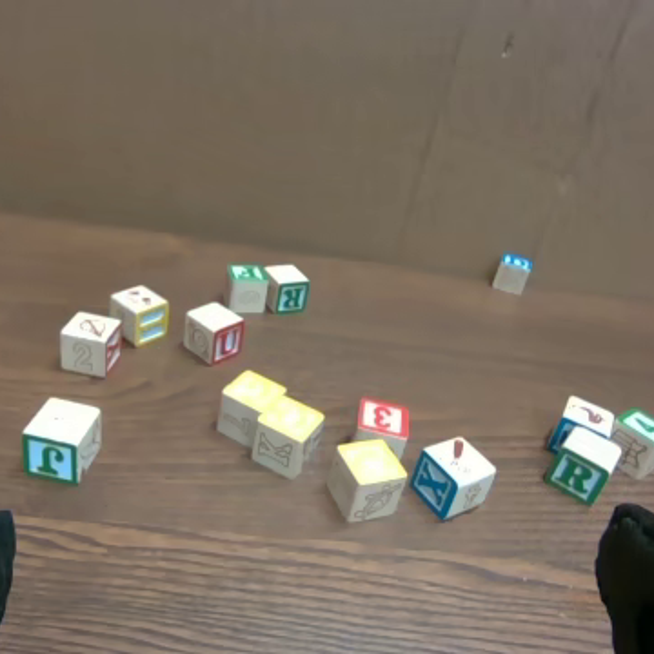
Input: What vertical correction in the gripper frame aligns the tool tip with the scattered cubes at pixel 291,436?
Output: 0.125 meters down
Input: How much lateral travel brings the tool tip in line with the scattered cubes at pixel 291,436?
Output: 0.005 meters right
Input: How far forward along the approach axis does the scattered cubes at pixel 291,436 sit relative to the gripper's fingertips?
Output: 0.196 meters
